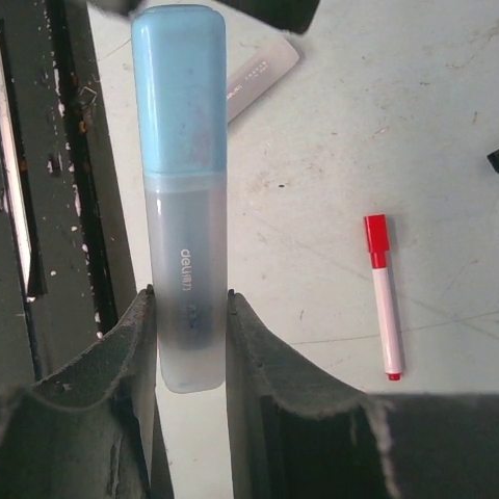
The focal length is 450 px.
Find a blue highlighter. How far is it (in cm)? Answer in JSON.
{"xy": [177, 36], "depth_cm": 10.7}
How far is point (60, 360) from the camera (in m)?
0.345
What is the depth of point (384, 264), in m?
0.280
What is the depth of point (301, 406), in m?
0.060
